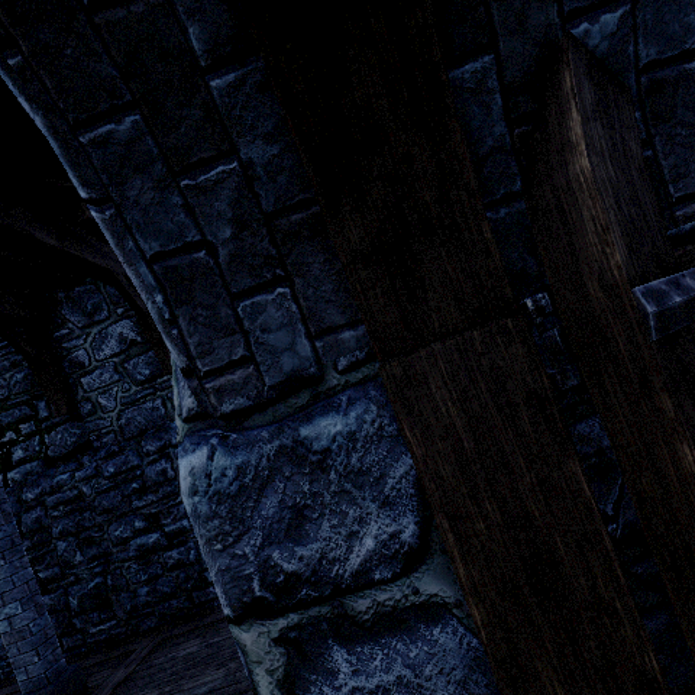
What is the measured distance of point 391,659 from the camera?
3.93 ft

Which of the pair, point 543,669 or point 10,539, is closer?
point 543,669

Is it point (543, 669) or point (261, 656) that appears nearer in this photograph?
point (543, 669)

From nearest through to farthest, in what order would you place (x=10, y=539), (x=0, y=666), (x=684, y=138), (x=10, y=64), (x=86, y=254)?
(x=10, y=64) → (x=684, y=138) → (x=10, y=539) → (x=86, y=254) → (x=0, y=666)

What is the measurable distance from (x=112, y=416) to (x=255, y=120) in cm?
813

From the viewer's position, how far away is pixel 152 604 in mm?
7243

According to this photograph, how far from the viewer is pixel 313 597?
1237 mm

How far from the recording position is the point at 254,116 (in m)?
1.20

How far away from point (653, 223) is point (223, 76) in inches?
42.7

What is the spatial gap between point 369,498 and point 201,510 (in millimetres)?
491

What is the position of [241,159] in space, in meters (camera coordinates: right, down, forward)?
(-0.27, -0.46, 1.23)

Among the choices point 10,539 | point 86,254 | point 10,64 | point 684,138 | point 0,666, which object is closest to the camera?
point 10,64

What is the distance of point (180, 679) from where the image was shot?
504 cm

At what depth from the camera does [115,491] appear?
25.0 feet

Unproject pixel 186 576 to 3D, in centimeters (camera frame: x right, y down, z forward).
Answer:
(-259, 371, 721)

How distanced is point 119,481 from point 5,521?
1954mm

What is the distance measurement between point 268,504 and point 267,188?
0.85 meters

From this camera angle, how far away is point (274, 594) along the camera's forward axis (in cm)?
125

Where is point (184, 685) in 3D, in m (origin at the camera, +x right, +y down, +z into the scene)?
(-1.81, 3.75, 4.85)

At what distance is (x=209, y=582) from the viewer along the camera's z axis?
714 centimetres

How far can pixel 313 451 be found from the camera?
1278 millimetres

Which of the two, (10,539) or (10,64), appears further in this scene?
(10,539)

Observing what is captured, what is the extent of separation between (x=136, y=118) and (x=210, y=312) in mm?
483
